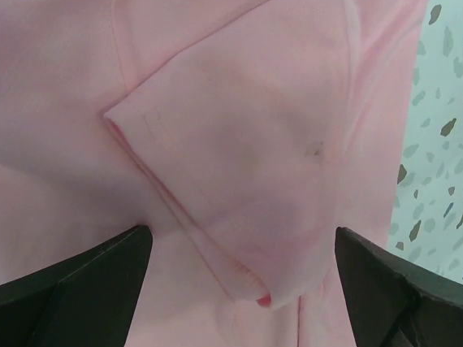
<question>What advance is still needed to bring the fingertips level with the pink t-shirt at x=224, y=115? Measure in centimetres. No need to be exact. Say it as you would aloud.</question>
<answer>Four centimetres.</answer>
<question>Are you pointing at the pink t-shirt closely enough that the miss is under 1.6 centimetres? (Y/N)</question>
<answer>N.</answer>
